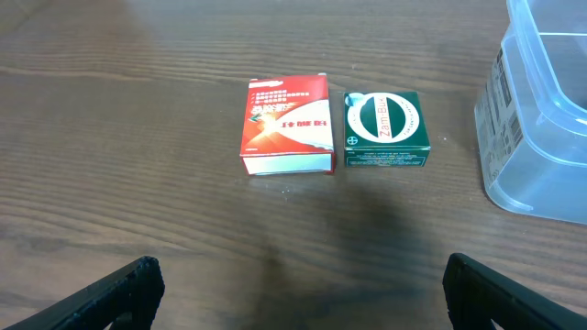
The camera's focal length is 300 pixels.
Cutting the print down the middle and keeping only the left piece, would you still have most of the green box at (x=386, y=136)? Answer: no
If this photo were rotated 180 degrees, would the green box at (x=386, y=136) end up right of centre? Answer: no
